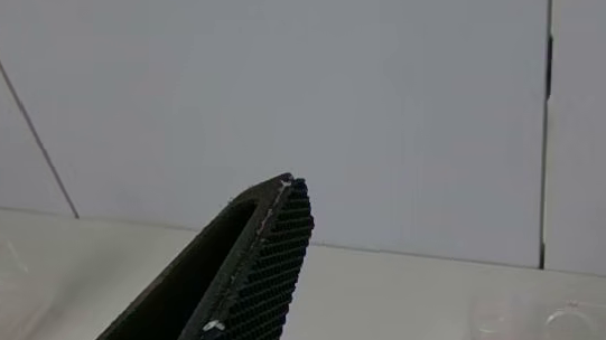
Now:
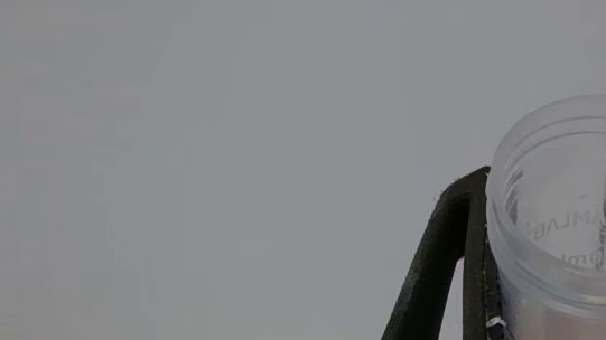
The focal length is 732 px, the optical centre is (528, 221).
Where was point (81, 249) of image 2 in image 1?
[174, 73]
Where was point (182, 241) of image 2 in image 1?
[246, 63]
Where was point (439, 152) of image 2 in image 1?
out of view
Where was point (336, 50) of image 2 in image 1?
out of view
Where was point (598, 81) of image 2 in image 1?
out of view
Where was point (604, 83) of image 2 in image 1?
out of view
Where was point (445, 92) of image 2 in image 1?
out of view
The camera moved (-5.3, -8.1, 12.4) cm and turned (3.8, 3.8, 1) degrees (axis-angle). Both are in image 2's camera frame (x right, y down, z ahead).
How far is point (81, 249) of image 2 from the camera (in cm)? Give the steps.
Same point in image 1: (174, 73)
Lens distortion: small
With the camera's turn undone = (174, 73) rotated by (-3.8, -3.8, -1) degrees = (114, 125)
Disparity in y = 125 − 249 = -124 px
Pixels from centre = 125 − 221 = -96 px
Depth = (focal length × move down − pixels from centre × move ahead) ÷ disparity = (732 × (-8.1) − (-96) × 12.4) ÷ (-124) = (-5929.2 − (-1190.4)) ÷ (-124) = -4738.8 ÷ (-124) = 38.2 cm
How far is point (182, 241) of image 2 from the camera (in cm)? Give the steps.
Same point in image 1: (246, 63)
Lens distortion: small
With the camera's turn undone = (246, 63) rotated by (-3.8, -3.8, -1) degrees = (190, 115)
Disparity in y = 115 − 241 = -126 px
Pixels from centre = 115 − 221 = -106 px
Depth = (focal length × move down − pixels from centre × move ahead) ÷ disparity = (732 × (-8.1) − (-106) × 12.4) ÷ (-126) = (-5929.2 − (-1314.4)) ÷ (-126) = -4614.8 ÷ (-126) = 36.6 cm
